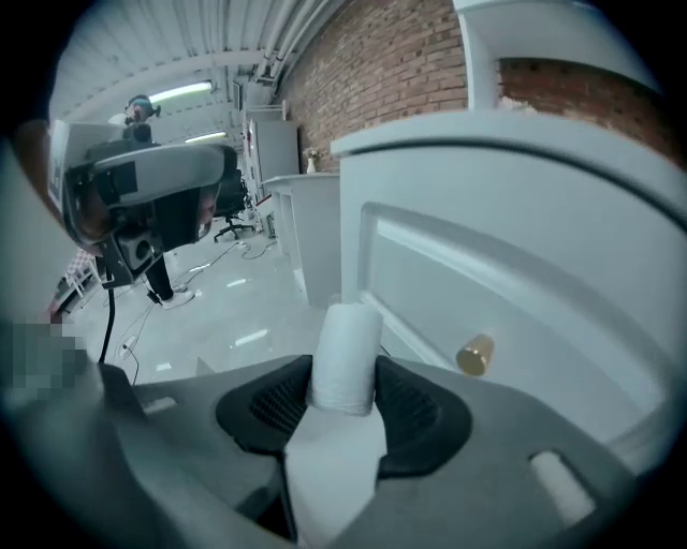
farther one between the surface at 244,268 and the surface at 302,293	The surface at 244,268
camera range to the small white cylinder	0.08 m
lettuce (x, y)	Not in view
